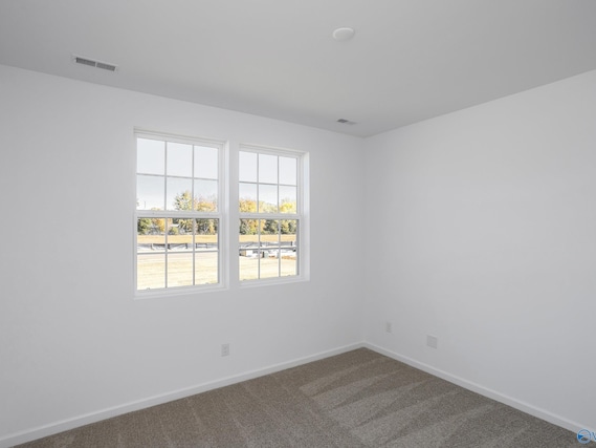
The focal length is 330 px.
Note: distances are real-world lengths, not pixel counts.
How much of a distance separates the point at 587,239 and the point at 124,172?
3.61 metres

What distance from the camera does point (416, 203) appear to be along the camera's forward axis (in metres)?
3.68

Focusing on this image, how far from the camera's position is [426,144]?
3.57m

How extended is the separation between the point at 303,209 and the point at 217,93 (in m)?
1.59

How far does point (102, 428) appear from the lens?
8.06ft

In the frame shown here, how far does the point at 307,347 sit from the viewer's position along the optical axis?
147 inches

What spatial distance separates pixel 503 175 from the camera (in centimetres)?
293

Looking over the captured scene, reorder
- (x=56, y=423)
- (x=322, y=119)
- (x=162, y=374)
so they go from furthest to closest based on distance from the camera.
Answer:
(x=322, y=119) > (x=162, y=374) > (x=56, y=423)

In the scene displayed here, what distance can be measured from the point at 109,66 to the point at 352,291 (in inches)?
132

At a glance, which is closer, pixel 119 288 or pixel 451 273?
pixel 119 288

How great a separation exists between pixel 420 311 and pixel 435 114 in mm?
2065

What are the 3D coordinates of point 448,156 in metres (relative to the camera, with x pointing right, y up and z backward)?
(1.53, 0.68, -3.37)

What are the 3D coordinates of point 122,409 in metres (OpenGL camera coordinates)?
(-1.41, -1.49, -2.64)

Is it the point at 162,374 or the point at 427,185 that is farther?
the point at 427,185

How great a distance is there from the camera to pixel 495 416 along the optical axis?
268 centimetres

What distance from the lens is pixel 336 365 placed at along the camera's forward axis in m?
3.63

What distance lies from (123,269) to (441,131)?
3275mm

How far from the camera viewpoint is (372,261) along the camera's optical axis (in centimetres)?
418

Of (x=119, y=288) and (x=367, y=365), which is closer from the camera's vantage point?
(x=119, y=288)

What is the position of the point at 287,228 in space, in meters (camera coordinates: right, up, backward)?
(-0.12, -0.05, -3.80)

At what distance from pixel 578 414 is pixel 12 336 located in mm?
4123

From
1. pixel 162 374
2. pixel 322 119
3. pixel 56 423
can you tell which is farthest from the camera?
pixel 322 119

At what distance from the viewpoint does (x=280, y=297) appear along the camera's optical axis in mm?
3547
